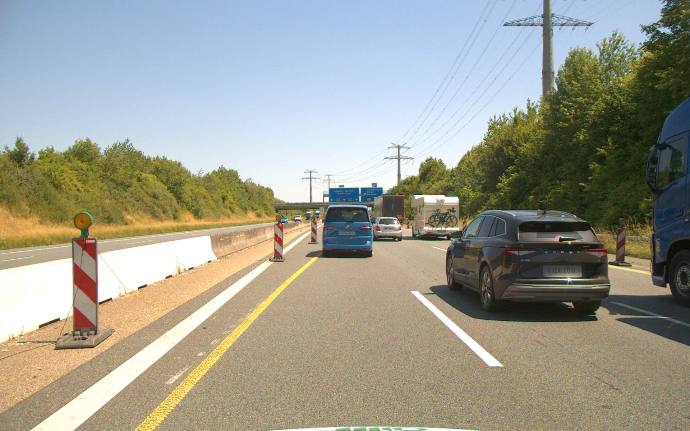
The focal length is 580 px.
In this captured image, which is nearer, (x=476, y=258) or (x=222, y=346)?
(x=222, y=346)

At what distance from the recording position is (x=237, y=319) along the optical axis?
837 centimetres

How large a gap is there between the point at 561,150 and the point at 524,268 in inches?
1680

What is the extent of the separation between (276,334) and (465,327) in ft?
8.52

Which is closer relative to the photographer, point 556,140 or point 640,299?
point 640,299

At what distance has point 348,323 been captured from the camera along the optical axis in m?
8.18

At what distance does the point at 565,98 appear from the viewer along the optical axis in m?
49.5

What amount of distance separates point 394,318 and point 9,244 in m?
36.7

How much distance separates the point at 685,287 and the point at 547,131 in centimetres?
4968

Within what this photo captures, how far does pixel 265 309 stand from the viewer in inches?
367

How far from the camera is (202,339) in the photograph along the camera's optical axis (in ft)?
23.5

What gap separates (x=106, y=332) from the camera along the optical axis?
6.99 m

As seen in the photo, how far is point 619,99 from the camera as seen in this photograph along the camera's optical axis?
39.2m

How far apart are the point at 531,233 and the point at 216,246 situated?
14.0 metres

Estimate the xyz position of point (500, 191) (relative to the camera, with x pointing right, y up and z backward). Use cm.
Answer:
(1502, 194, -5828)

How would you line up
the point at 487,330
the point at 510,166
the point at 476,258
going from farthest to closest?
1. the point at 510,166
2. the point at 476,258
3. the point at 487,330

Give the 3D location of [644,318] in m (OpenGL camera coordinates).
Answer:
(4.47, -1.53, -8.82)

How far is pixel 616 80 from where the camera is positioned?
45048 millimetres

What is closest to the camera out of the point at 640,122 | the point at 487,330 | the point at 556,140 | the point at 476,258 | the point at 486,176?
the point at 487,330

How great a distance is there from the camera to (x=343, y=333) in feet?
24.7

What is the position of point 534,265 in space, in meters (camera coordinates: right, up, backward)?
(2.69, -0.75, -8.48)

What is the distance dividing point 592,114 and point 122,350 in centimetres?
4010

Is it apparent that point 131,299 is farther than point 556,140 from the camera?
No
